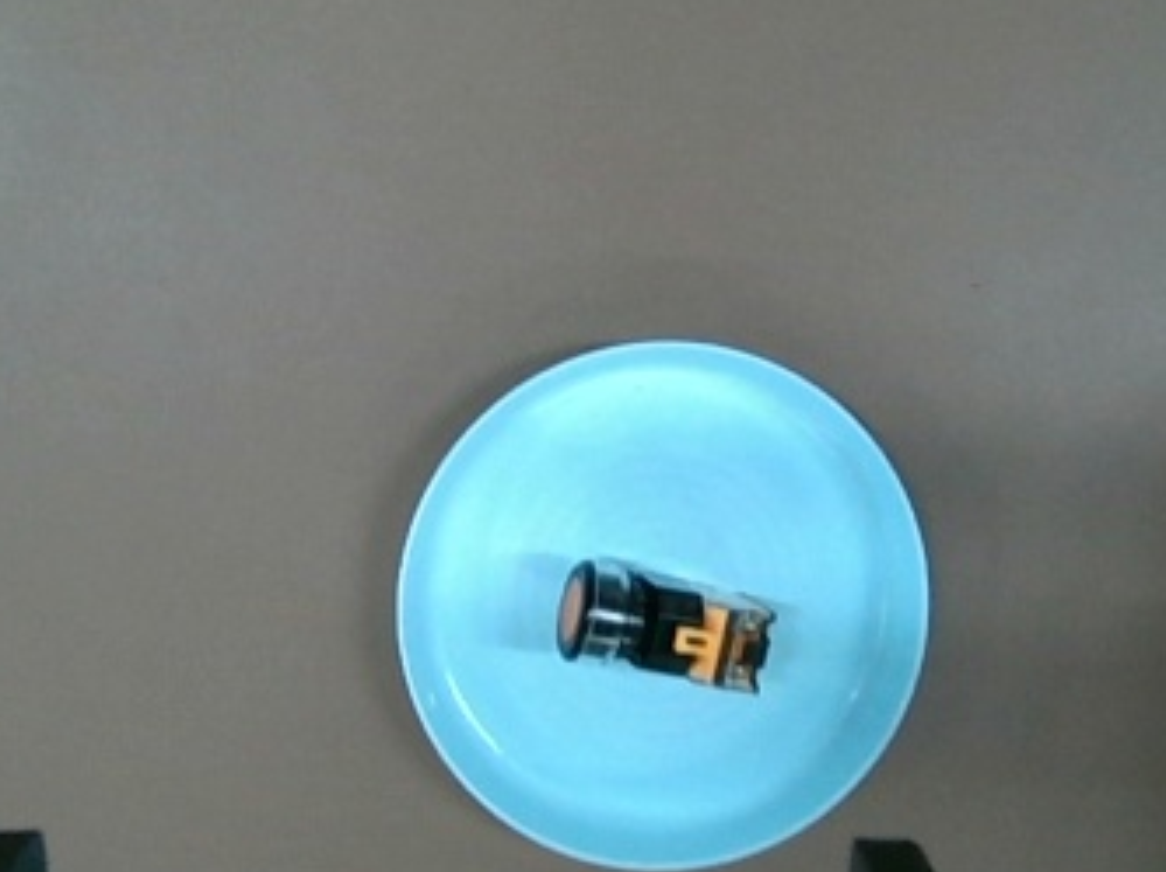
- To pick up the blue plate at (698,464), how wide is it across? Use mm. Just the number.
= 185
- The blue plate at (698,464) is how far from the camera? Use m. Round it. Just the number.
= 0.48
